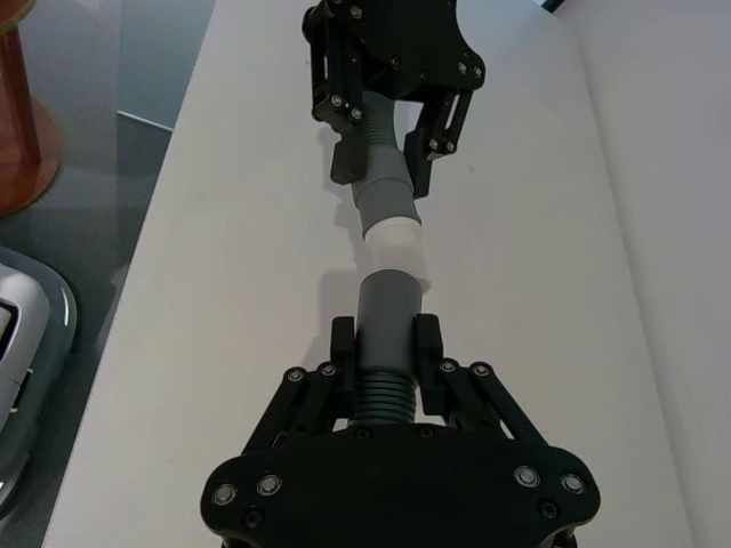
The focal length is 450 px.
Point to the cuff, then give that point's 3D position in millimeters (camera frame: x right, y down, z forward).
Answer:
(388, 301), at (8, 11, 175)

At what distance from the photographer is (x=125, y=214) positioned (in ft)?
3.478

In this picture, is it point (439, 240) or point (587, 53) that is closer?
point (439, 240)

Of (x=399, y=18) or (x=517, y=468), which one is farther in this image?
(x=399, y=18)

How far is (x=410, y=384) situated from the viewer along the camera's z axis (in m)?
0.160

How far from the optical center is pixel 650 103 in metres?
0.500

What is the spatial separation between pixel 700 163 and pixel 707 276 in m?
0.113

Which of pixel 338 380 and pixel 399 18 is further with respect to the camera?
pixel 399 18

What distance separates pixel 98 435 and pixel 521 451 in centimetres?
22.1

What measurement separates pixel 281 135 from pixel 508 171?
0.219 meters

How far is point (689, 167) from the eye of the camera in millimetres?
445

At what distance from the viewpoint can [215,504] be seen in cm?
9.9

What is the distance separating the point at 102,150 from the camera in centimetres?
109.7

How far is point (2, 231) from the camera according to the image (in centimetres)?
95.0

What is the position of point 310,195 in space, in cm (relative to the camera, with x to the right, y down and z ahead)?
(-4.3, -5.9, 33.9)

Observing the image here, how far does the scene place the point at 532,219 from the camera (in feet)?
1.361

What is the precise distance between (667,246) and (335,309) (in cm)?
35.9

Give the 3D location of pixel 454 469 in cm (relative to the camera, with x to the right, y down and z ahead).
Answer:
(2.1, 4.7, 10.6)
